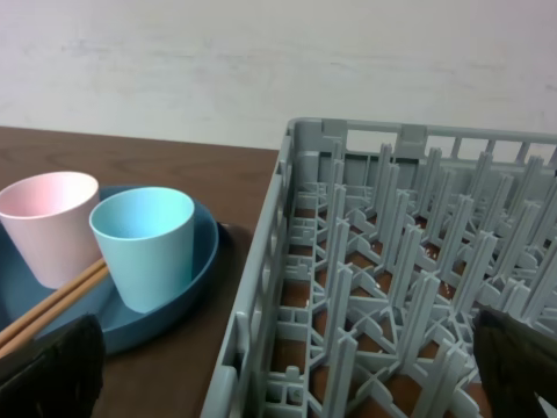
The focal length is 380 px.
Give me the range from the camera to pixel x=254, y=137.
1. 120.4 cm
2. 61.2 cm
2.
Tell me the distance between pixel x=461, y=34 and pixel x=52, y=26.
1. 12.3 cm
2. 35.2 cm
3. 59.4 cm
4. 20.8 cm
3.
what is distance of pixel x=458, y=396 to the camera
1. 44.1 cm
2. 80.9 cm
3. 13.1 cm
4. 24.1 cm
4.
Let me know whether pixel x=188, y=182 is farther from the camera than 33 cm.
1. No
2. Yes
2.
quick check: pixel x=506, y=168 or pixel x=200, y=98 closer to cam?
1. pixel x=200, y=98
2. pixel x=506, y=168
2.
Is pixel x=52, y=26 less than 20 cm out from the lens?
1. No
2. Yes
1.
